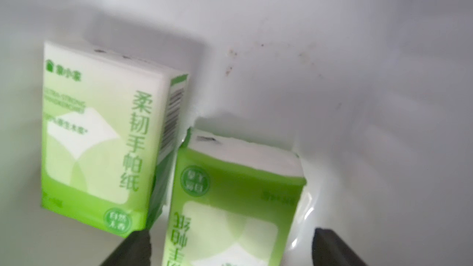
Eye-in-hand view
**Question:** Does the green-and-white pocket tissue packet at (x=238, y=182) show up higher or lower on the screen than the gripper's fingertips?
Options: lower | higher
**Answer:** higher

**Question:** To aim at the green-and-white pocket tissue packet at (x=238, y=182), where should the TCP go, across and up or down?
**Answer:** Right 0.2 centimeters, up 1.7 centimeters

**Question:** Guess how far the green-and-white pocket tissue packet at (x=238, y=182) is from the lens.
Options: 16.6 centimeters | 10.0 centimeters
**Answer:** 10.0 centimeters

